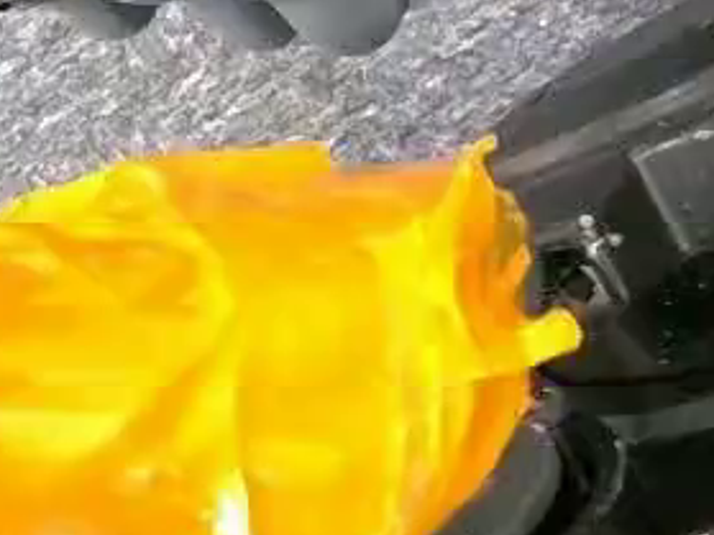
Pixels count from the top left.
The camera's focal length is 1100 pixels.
Query: What depth does the camera see the surface at (705, 257) at? Measure in millimetres. Roughly is fine. Number only.
Result: 161
Query: Tell me the distance between the camera and the surface at (216, 78). Measure in millimetres. Roughly is fine. Number only.
Result: 774
Query: distance between the surface at (710, 518) and the surface at (646, 147)? Measure in millimetres. Roughly is fine. Number only.
Result: 51
Query: Estimate how far the surface at (546, 29) lies from the surface at (705, 257) in the physical scene. Measure in millimetres. Roughly is fine. Number only.
Result: 567
